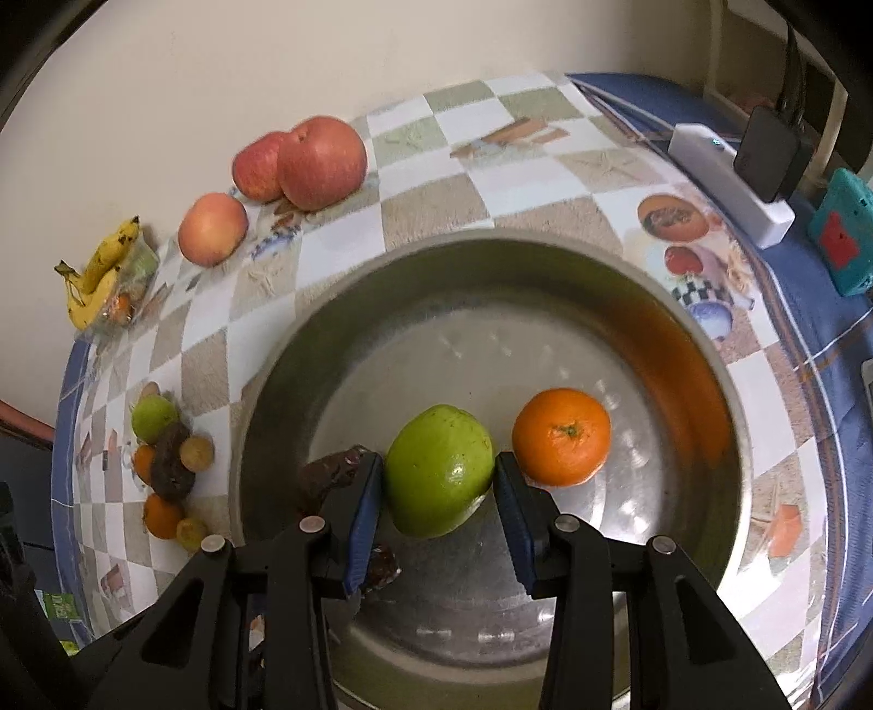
Of the two objects, the small brownish-yellow fruit @ (195, 452) and the green fruit @ (441, 457), the one with the shorter real length is the small brownish-yellow fruit.
In this photo, the way the small brownish-yellow fruit @ (195, 452) must go, left or right, to reach the green fruit @ (441, 457) is right.
the depth move for the green fruit @ (441, 457) to reach the small brownish-yellow fruit @ (195, 452), relative to the camera, is farther
To place the metal bowl @ (474, 321) at the small brownish-yellow fruit @ (195, 452), the robot would have to move it horizontally to the left in the image.
The vertical direction in the picture that takes the metal bowl @ (474, 321) to the green fruit @ (441, 457) is down.
the metal bowl @ (474, 321) is the destination; in depth from the camera, the green fruit @ (441, 457) goes farther
